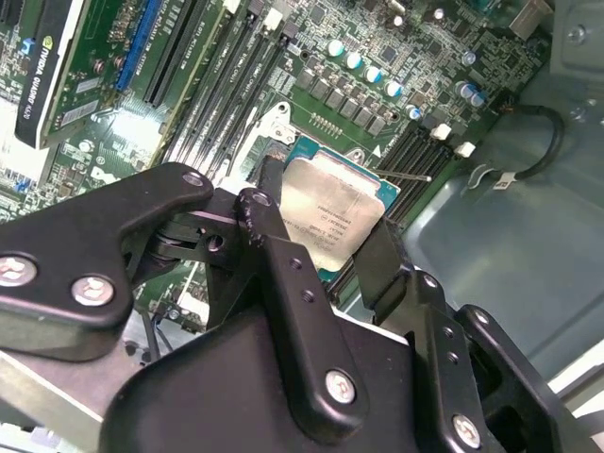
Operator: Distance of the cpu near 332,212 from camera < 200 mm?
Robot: yes
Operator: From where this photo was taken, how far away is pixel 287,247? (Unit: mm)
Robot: 89
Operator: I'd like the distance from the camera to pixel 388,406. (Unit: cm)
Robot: 7.1
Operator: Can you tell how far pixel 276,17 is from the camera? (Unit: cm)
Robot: 18.9
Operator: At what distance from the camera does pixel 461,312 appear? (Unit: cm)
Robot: 11.3
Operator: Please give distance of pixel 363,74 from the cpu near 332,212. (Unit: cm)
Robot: 11.5
